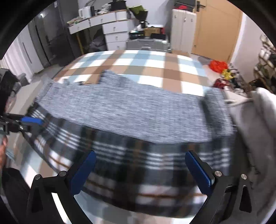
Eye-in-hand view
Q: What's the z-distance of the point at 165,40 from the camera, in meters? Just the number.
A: 0.863
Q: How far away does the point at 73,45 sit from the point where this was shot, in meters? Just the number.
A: 1.164
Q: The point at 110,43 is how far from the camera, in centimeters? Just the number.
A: 111.1
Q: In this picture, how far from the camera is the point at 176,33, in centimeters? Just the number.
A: 87.0
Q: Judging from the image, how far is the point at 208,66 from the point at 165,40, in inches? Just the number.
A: 31.1
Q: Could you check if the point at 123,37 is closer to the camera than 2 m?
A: yes
